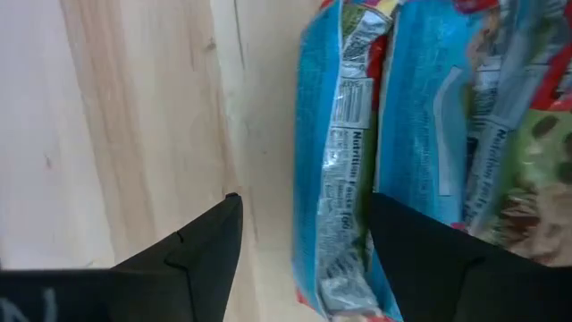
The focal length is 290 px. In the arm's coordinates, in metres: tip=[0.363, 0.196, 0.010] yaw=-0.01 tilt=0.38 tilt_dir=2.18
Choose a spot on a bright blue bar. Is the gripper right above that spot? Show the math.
Bright blue bar: at (335, 170)
Where the gripper would land: (312, 208)
Error right in the image ≈ 0.009 m
Error up in the image ≈ 0.015 m
Image right, in the arm's axes = (cos(yaw), sin(yaw)) = (cos(-0.01), sin(-0.01)) = (1.000, -0.010)
Image up, in the arm's axes = (-sin(yaw), cos(yaw)) = (0.010, 1.000)
Move = error right × image right + error up × image up = 0.009 × (1.000, -0.010) + 0.015 × (0.010, 1.000) = (0.009, 0.015) m
New position = tip + move = (0.363, 0.196) + (0.009, 0.015) = (0.372, 0.211) m
Distance to move = √(0.009² + 0.015²) = 0.017 m
Lined up (within 0.02 m)? 0.017 < 0.02, so yes
